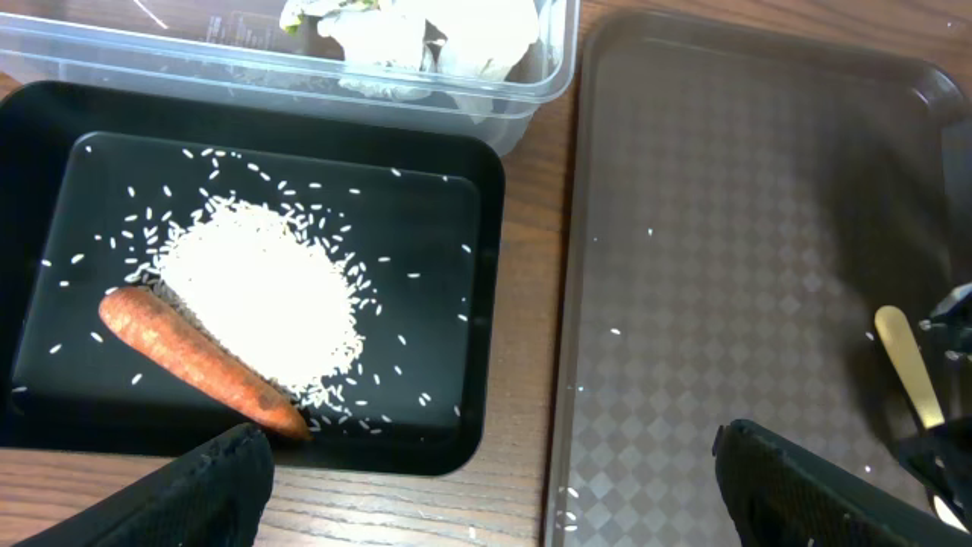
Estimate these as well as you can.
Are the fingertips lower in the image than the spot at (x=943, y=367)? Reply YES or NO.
YES.

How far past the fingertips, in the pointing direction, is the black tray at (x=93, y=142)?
About 0.229 meters.

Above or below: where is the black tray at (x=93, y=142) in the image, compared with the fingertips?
Above.

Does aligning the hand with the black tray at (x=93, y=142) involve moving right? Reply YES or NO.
NO.

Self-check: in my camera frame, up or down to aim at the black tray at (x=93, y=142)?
Up.

